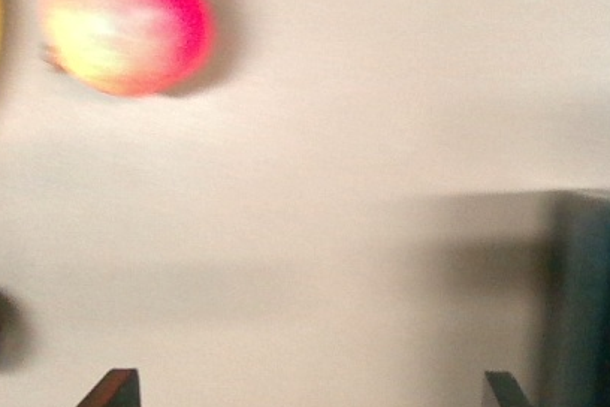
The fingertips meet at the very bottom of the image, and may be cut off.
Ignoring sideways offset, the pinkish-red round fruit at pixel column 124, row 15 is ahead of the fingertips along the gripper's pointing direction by 11.6 centimetres.
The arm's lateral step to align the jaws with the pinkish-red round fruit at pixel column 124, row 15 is 9.3 centimetres left.
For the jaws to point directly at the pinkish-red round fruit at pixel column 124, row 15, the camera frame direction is up.
